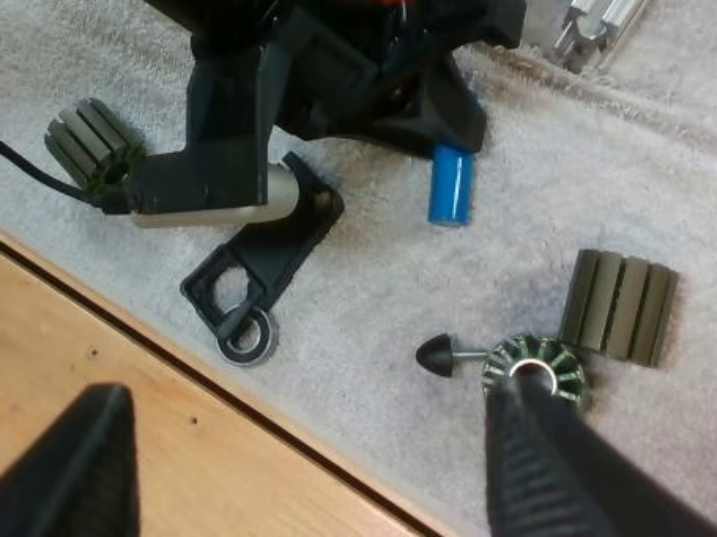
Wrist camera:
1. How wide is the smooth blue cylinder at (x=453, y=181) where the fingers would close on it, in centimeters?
1.9
